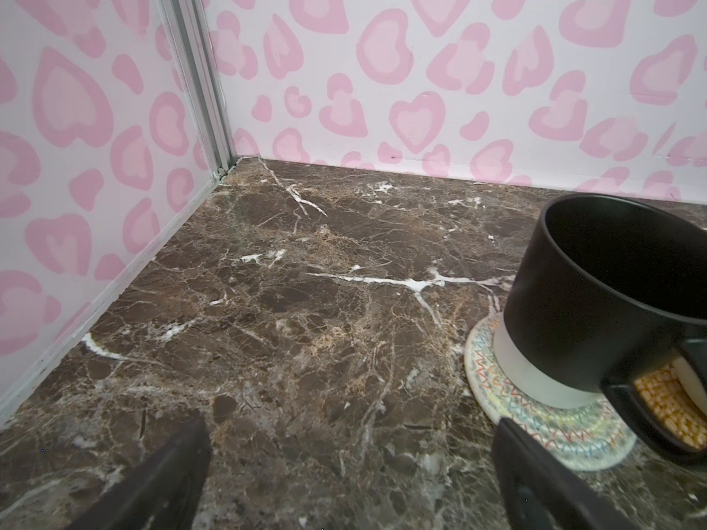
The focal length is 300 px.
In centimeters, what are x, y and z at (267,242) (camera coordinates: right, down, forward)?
(-9.0, -2.2, 31.0)

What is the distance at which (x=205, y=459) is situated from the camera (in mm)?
91

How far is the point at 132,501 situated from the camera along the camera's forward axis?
6.2cm

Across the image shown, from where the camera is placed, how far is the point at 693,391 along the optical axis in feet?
0.647

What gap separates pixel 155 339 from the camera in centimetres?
22.7

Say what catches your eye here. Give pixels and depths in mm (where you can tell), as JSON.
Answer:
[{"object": "black cup", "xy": [624, 294]}, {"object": "white coaster", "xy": [568, 431], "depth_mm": 187}]

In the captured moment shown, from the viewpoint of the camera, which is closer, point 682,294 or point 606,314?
point 606,314

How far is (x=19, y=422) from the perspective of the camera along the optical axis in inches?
7.24

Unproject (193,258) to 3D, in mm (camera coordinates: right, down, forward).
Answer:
(-158, -6, 290)

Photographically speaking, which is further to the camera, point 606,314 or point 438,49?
point 438,49

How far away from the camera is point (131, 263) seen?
1.137 feet

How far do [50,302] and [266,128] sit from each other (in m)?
0.323

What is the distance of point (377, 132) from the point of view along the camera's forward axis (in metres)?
0.426

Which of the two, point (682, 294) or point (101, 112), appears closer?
point (682, 294)

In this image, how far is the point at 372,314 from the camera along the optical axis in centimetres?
24.9

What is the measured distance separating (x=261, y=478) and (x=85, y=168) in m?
0.311

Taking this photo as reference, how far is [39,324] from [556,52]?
58.5cm
